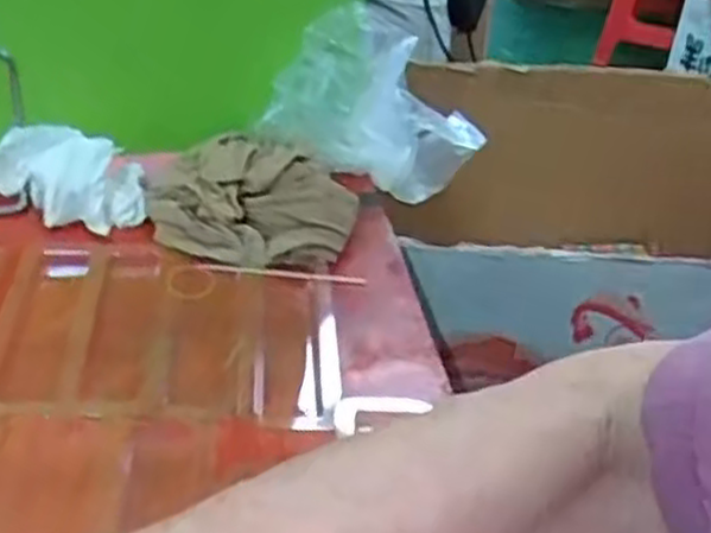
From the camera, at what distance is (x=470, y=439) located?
0.286 metres

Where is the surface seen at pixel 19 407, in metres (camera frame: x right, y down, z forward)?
(-0.148, 0.062, 0.409)

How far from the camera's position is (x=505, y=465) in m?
0.284

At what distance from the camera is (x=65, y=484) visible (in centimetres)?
38.1

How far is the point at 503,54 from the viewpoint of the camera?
233.5 centimetres

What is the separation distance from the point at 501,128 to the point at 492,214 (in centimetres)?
18.8

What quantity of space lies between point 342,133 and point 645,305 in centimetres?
28.5

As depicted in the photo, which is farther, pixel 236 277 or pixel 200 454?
pixel 236 277

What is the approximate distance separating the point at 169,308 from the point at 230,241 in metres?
0.056

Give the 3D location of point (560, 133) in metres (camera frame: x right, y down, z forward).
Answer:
(0.242, -0.156, 1.078)

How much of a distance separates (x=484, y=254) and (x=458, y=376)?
131 millimetres

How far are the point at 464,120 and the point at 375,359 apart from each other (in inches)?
9.25

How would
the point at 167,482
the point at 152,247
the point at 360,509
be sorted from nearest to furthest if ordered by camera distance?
the point at 360,509, the point at 167,482, the point at 152,247

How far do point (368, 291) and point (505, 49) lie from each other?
74.68 inches

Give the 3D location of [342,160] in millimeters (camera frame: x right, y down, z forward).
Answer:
(-9, -70, 608)

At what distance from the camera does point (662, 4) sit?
2262 mm

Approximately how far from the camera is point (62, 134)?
558 millimetres

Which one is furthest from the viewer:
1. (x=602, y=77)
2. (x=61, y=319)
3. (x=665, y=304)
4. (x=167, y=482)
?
(x=602, y=77)

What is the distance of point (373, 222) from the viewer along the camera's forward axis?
56.2 centimetres

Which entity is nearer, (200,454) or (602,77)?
(200,454)

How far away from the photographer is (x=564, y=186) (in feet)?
3.892

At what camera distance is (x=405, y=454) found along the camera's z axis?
11.26 inches

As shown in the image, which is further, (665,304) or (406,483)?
(665,304)
